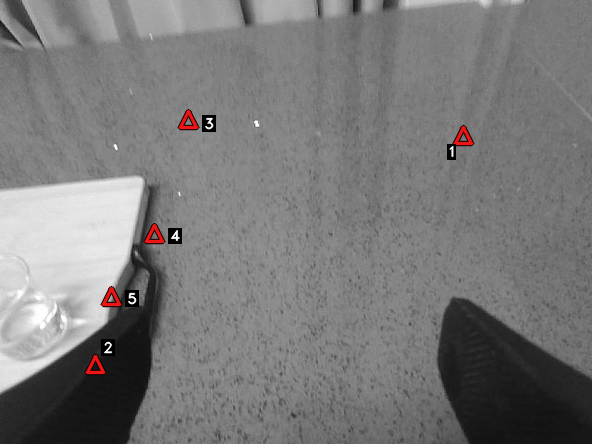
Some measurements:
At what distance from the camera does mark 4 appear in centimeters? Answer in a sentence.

Relative to the camera, mark 4 sits at a depth of 40.3 cm.

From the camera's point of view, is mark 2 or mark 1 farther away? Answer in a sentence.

Of the pair mark 1 and mark 2, the one farther out is mark 1.

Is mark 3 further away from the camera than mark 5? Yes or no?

Yes.

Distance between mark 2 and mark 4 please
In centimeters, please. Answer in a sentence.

The actual distance between mark 2 and mark 4 is close to 33.0 cm.

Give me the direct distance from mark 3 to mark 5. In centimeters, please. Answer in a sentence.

Mark 3 and mark 5 sit about 24.6 cm from each other.

